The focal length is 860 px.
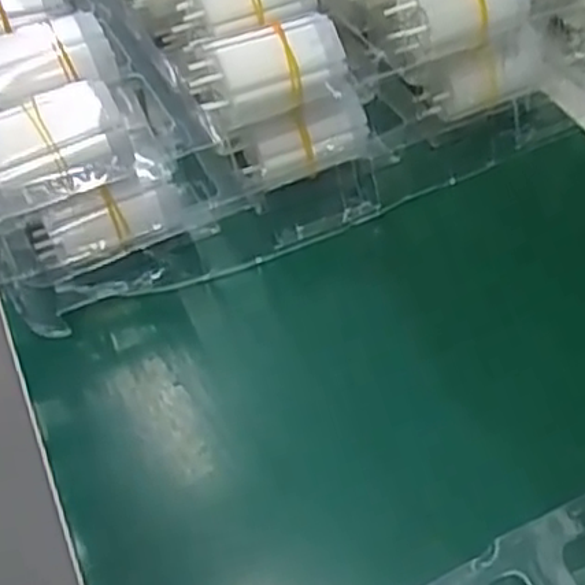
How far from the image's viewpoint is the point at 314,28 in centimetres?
37.8

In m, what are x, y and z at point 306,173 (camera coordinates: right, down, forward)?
(0.007, -0.056, 0.405)

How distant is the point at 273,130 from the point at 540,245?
0.504ft

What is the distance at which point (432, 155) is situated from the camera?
412mm

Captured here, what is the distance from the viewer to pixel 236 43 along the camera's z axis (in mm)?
369

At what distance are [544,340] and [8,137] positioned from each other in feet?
0.950

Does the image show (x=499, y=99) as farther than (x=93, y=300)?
Yes

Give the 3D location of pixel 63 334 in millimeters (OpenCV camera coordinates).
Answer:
(-98, 18, 375)

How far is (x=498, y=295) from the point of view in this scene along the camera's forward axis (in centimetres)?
45.0

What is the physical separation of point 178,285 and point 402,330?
12.9 cm

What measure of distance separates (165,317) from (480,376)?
0.596 ft

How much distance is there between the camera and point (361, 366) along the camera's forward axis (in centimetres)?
45.8

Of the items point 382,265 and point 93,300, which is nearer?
point 93,300

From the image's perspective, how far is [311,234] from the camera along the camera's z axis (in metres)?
0.401

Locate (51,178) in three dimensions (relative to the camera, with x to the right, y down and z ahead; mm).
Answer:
(-96, -45, 349)

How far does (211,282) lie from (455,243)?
0.127 metres

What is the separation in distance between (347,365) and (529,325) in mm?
102

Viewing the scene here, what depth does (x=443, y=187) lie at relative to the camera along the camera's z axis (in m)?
0.418

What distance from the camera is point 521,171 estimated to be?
429 millimetres

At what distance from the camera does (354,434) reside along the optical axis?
1.576ft

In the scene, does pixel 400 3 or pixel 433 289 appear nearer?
pixel 400 3
